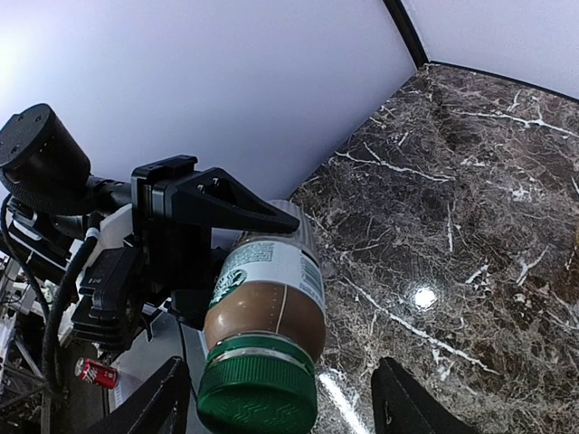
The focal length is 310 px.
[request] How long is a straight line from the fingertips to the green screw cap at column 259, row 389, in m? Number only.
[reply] 0.014
